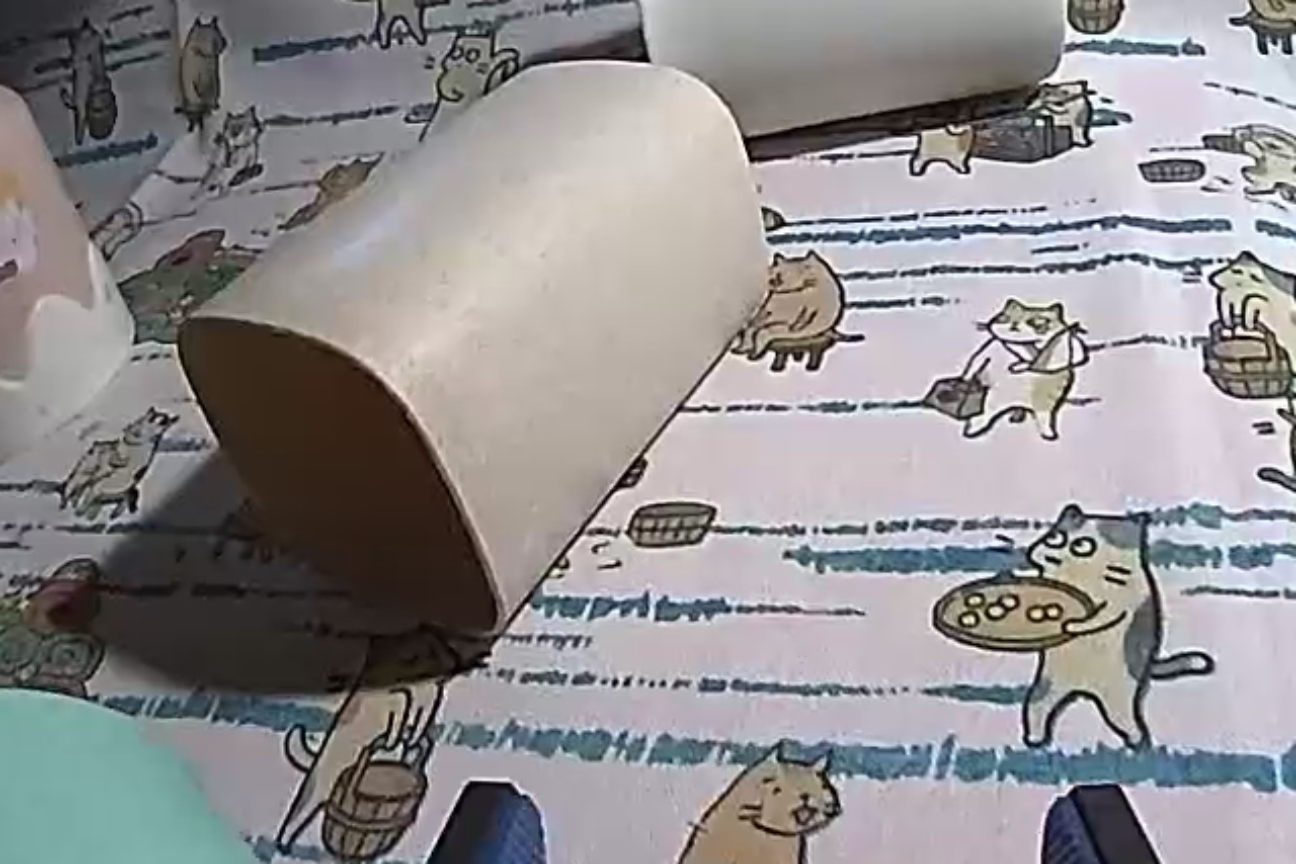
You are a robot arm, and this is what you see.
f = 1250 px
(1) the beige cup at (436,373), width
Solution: About 72 mm, judging by the image.
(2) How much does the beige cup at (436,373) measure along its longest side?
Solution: 122 mm end to end.
